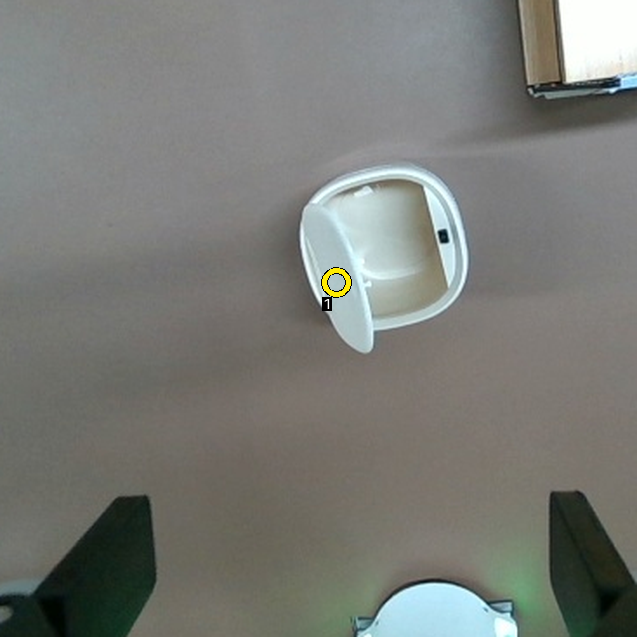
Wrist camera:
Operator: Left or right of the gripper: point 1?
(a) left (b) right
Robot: (a)
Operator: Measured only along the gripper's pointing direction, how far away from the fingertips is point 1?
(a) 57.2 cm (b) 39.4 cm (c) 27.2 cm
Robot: (b)
